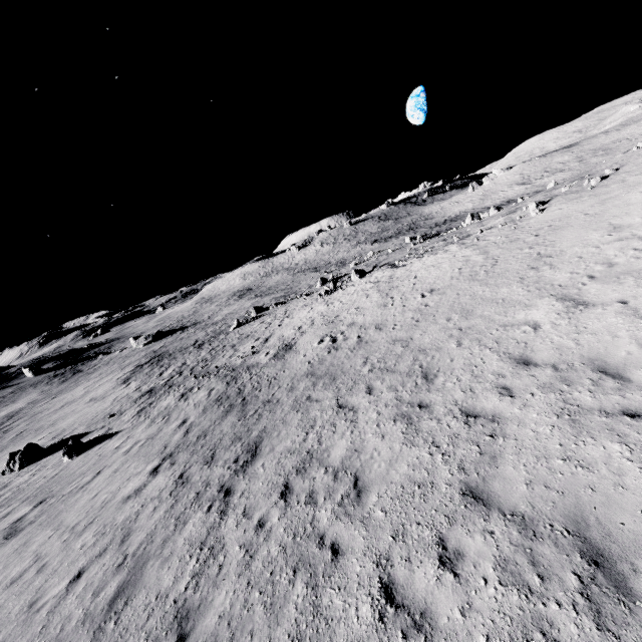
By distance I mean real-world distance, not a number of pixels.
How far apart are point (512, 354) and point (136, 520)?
38.4 ft

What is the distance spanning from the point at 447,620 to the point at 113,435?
19796 millimetres

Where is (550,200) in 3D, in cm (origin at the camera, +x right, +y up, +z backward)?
(1380, 728, -1933)

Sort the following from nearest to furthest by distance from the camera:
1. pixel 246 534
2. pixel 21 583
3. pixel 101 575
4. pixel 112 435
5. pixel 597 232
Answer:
pixel 246 534 < pixel 101 575 < pixel 21 583 < pixel 597 232 < pixel 112 435

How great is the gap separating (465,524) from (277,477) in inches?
193

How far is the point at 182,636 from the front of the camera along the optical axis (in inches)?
222

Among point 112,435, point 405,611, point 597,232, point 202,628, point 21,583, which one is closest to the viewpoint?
point 405,611

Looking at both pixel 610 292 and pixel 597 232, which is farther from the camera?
pixel 597 232

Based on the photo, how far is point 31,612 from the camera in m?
7.64

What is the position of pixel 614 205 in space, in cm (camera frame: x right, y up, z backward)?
(1222, 482, -1337)

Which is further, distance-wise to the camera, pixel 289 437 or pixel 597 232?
pixel 597 232

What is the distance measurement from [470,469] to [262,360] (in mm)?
14998

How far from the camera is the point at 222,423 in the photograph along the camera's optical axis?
524 inches

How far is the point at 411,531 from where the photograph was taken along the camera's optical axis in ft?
18.4

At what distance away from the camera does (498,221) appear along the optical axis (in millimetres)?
22406

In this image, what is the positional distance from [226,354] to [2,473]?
15645 mm

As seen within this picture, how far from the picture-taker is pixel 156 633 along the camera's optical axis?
5.88 m

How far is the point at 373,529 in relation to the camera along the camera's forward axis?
19.6 ft

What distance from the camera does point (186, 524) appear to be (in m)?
8.36

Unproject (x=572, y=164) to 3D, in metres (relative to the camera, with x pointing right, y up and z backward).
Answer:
(51.37, 32.09, -65.62)

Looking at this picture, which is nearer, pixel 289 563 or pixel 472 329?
pixel 289 563

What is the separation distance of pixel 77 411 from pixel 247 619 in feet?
110

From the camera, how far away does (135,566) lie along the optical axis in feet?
25.2
